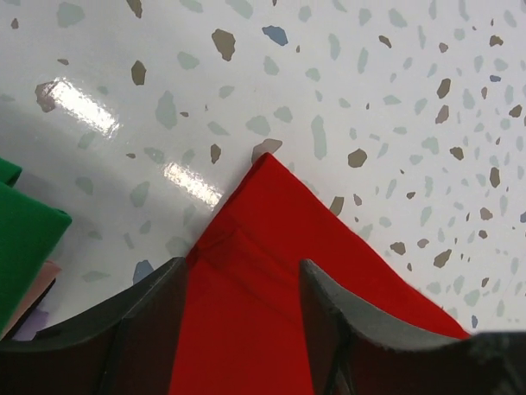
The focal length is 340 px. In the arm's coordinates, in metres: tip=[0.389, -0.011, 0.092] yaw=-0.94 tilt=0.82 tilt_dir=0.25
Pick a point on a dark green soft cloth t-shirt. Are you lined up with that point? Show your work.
Dark green soft cloth t-shirt: pixel (13, 251)
Spot straight below the gripper: (201, 237)
Offset right in the picture ≈ -0.086 m
Offset up in the picture ≈ 0.012 m (as if seen from straight overhead; perspective puts the point's pixel below the landing spot)
Picture right, in the arm's axes = (cos(yaw), sin(yaw)) = (cos(-0.94), sin(-0.94)) = (0.590, -0.808)
Picture up, in the arm's axes = (-sin(yaw), cos(yaw)) = (0.808, 0.590)
Move = offset right * picture right + offset up * picture up = -0.086 * (0.590, -0.808) + 0.012 * (0.808, 0.590) = (-0.041, 0.077) m
Goal = tip + move = (0.389, -0.011) + (-0.041, 0.077) = (0.348, 0.066) m
Length of the move = sqrt((-0.041)^2 + 0.077^2) = 0.087 m
Lined up (within 0.02 m)? 0.087 >= 0.02, so no
